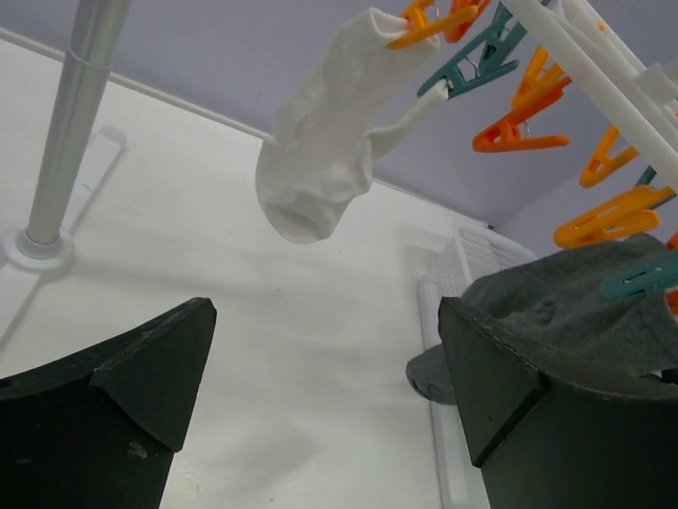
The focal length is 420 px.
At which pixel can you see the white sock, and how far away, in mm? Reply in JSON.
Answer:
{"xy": [318, 148], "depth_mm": 311}

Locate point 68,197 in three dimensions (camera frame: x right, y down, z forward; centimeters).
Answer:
(-22.7, -5.2, 34.1)

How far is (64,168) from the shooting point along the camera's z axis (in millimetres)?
307

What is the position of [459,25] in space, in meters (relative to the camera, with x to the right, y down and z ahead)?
(0.066, -0.132, 0.231)

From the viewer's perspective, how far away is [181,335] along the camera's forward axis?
0.122m

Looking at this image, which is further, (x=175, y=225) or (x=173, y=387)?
(x=175, y=225)

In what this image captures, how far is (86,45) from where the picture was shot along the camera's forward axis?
23.3 cm

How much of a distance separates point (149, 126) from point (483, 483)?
1.965 feet

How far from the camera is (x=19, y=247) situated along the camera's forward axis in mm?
377

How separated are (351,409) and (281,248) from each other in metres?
0.238

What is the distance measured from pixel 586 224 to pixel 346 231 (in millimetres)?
453

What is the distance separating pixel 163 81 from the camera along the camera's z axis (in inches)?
24.06

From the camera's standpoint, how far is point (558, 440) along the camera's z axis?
0.070m

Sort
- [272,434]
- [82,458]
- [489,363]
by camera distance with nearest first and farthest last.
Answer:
1. [82,458]
2. [489,363]
3. [272,434]

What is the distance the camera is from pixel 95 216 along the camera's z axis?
1.504 ft

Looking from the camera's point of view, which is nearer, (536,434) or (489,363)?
(536,434)

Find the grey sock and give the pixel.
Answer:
(571, 306)

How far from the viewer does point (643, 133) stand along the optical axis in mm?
210

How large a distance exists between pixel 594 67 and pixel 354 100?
0.458 feet
